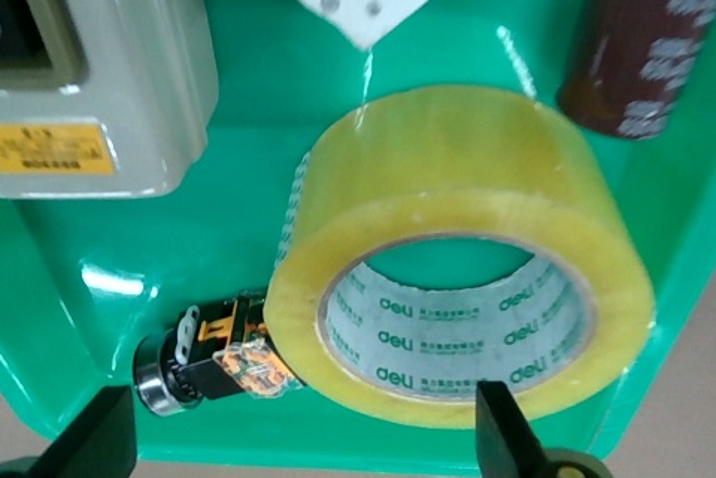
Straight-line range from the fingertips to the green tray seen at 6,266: 134 mm.
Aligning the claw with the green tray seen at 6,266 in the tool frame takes 119 mm left and 23 mm up.
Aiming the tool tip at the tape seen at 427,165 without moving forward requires 31 mm right and 66 mm up.
